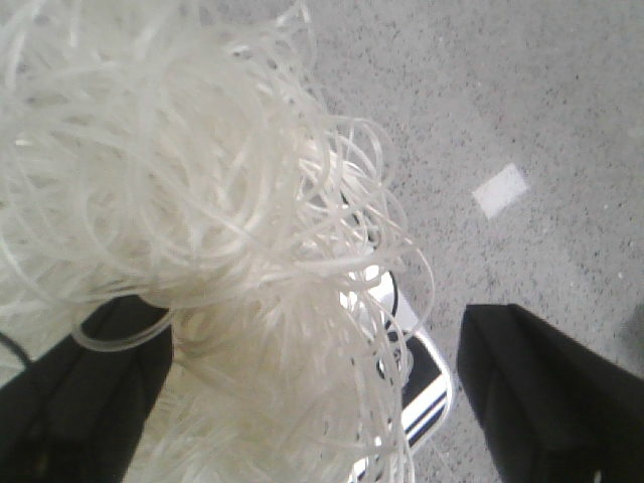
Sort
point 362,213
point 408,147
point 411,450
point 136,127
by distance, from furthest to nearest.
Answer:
point 408,147 > point 362,213 > point 411,450 > point 136,127

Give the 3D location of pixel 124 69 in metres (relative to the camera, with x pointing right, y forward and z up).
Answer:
(-0.046, 0.116, 0.035)

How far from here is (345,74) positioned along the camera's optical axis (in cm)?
27.3

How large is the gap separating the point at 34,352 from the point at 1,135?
5.1cm

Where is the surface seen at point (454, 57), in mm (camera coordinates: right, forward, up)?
(82, 308, 100)

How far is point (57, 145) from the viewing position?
0.113 metres

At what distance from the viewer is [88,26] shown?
4.92 inches

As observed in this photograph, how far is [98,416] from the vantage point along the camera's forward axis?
69 mm

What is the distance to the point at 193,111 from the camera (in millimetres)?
116

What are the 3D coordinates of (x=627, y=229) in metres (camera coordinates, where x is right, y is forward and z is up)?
(0.208, 0.341, -0.007)

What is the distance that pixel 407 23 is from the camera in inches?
11.74

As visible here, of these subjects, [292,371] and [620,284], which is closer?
[292,371]

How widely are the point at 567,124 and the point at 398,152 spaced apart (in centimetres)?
13.9

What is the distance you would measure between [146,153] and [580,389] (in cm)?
9.4

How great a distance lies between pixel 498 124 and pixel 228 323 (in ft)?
0.833

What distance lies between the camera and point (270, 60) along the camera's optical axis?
254 millimetres

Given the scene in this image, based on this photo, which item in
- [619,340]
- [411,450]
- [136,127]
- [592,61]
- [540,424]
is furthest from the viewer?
[592,61]

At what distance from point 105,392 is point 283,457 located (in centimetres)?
5.8

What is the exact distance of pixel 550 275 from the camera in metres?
0.305

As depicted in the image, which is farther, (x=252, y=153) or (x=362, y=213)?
(x=362, y=213)

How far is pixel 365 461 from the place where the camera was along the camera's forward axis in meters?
0.168

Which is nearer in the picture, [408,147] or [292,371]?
[292,371]

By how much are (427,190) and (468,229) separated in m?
0.034
